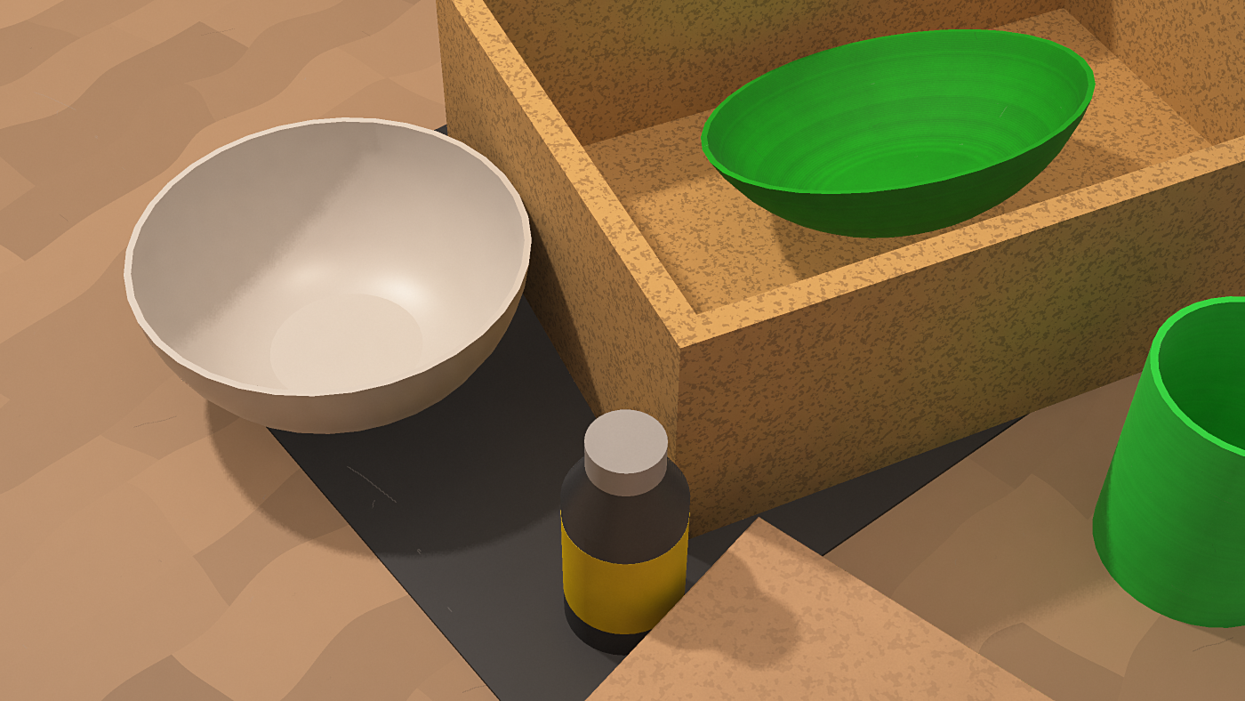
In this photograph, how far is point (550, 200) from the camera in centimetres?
70.4

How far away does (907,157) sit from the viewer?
82.2 centimetres

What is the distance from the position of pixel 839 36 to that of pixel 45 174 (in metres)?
0.42

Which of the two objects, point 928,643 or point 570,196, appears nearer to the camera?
point 928,643

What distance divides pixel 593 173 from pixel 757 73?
0.24 meters

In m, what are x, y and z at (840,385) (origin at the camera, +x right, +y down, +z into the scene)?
(0.087, 0.014, 0.666)

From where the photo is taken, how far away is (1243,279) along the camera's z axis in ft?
2.44

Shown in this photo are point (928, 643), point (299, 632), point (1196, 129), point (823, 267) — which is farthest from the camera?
point (1196, 129)

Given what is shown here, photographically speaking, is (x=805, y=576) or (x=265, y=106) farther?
(x=265, y=106)

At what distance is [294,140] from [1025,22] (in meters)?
0.42

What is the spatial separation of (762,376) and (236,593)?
9.13 inches

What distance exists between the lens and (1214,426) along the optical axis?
703 mm

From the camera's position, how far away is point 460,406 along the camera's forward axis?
74.6 centimetres

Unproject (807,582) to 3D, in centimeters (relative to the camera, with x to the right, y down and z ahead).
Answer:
(7.1, 8.9, 64.1)

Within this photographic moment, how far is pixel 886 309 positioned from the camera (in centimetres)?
64.4

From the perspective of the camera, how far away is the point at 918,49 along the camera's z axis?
0.84 metres

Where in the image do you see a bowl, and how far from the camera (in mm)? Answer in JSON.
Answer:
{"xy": [330, 272], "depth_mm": 793}

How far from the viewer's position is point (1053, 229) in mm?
656
